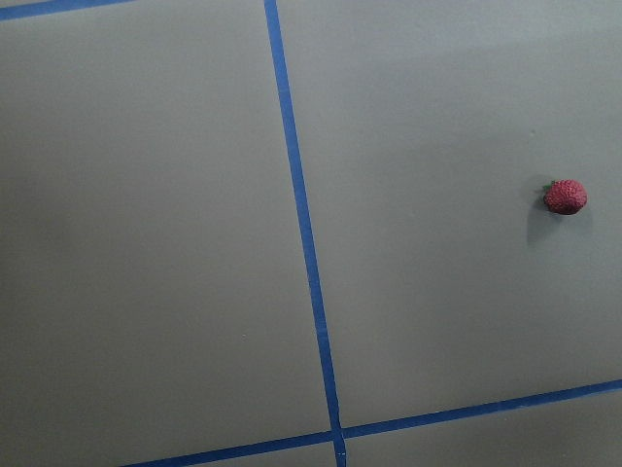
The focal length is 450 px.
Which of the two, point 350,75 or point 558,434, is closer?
point 350,75

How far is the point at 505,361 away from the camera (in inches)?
15.88

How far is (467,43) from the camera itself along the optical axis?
380 millimetres

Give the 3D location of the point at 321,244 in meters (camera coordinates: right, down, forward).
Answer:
(0.008, 0.007, 0.388)

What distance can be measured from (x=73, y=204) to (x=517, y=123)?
0.382m

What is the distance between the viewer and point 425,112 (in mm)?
383

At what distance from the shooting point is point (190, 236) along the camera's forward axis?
1.255ft

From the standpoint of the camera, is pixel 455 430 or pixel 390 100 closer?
pixel 390 100

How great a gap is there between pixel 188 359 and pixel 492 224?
28.8 cm

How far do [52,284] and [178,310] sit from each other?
0.349 feet

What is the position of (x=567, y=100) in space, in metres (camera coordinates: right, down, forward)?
(0.220, -0.117, 0.388)

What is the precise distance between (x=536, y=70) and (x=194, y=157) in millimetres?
300

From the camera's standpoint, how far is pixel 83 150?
0.373 meters

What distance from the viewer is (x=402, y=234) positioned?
39.1 cm

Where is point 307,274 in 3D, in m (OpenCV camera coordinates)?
(-0.003, 0.033, 0.390)

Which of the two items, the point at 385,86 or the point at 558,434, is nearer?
the point at 385,86

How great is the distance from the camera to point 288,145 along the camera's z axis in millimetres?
380

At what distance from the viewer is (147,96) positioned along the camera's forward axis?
0.372 m

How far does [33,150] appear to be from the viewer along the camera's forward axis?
371 mm

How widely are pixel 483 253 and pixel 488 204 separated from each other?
42 millimetres

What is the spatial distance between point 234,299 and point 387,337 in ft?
0.450
